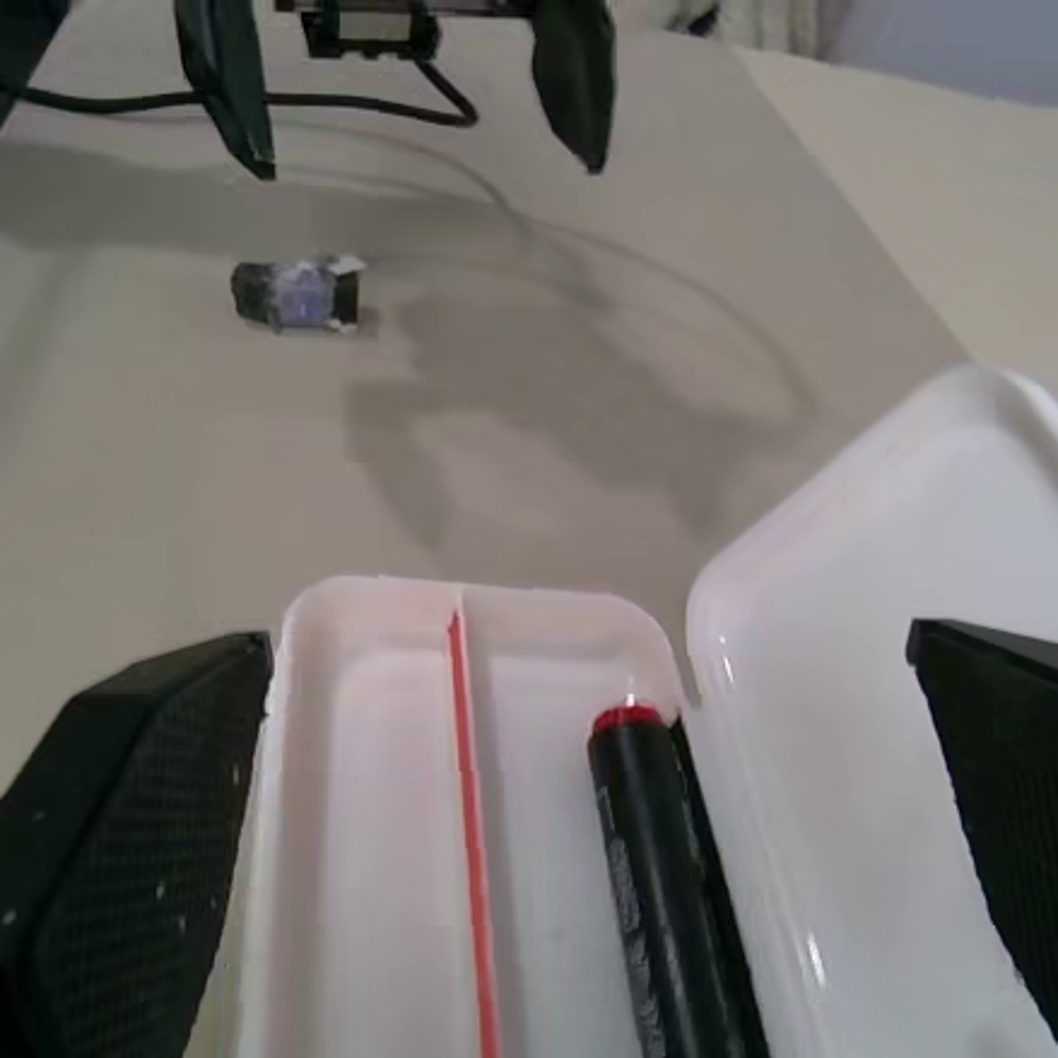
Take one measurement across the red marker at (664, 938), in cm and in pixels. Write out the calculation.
Actual size ≈ 2.1 cm
Opposite edges: (624, 946), (735, 926)
Size in the image = √((735 - 624)² + (946 - 926)²) = 113 px
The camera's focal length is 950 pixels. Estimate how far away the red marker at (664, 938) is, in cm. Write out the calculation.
Depth = focal length · actual size / size in the image = 950 · 2.1 / 113 = 17.7 cm
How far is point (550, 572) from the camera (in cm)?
24.3
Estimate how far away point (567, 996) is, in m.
0.173
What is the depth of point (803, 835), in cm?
18.0
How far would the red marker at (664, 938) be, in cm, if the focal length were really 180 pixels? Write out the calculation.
Depth = focal length · actual size / size in the image = 180 · 2.1 / 113 = 3.3 cm
